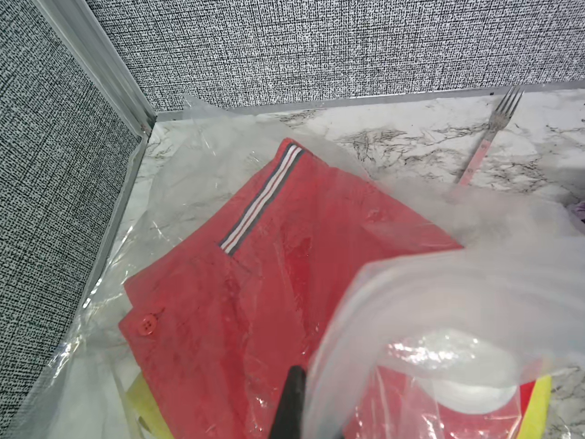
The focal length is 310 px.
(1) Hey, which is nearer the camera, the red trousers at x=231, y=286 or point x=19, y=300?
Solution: Closer: the red trousers at x=231, y=286
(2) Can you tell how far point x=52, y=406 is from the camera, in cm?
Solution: 34.9 centimeters.
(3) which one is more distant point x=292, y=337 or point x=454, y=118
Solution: That's point x=454, y=118.
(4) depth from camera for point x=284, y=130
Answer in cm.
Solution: Estimated at 48.7 centimeters.
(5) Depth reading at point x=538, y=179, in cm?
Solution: Roughly 39.6 centimeters from the viewpoint.
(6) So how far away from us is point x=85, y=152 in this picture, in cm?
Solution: Around 46.5 centimeters.
